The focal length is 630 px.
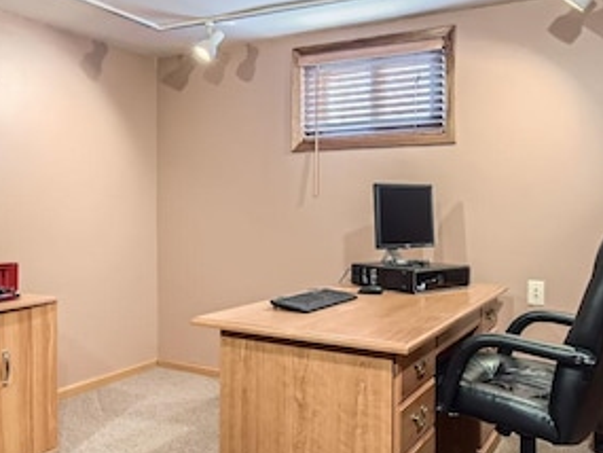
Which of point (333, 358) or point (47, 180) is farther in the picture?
point (47, 180)

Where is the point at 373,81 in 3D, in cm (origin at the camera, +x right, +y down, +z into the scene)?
(42, -88, 376)

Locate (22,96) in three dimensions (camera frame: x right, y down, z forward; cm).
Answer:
(-162, -76, 346)

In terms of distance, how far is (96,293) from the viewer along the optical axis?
4.03 meters

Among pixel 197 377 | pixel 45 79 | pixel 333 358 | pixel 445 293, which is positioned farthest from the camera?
pixel 197 377

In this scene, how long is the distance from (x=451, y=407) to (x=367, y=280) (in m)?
0.83

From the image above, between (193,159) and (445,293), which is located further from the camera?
(193,159)

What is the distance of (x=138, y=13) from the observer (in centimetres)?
341

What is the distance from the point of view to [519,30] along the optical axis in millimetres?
3342

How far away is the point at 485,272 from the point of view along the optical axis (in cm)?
349

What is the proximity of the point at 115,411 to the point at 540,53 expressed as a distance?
9.95 ft

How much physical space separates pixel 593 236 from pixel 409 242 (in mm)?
906

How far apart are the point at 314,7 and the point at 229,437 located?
224 centimetres

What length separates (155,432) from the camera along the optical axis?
129 inches

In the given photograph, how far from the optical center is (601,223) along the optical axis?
3237 millimetres

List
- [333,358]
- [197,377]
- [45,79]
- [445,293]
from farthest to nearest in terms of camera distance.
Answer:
[197,377] → [45,79] → [445,293] → [333,358]

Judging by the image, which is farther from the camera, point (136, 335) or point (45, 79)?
point (136, 335)

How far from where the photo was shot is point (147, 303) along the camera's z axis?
4.45 metres

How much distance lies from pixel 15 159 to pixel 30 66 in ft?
1.83

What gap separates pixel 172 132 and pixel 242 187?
715 millimetres

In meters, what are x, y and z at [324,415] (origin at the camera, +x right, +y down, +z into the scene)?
(0.07, 0.59, 2.04)

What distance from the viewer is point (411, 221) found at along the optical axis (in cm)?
327

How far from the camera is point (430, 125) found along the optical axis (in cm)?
360
